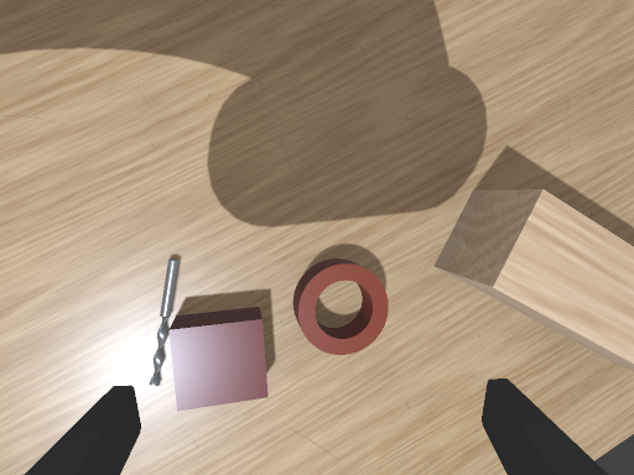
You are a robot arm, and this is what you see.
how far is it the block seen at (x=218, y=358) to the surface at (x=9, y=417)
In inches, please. 4.4 in
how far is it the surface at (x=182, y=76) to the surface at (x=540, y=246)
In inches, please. 7.7 in
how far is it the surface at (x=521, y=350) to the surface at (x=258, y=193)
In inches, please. 7.7 in
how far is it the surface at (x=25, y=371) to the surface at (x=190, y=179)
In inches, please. 5.0 in
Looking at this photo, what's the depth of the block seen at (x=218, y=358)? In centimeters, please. 20.0 cm
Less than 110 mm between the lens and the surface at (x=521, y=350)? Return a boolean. False
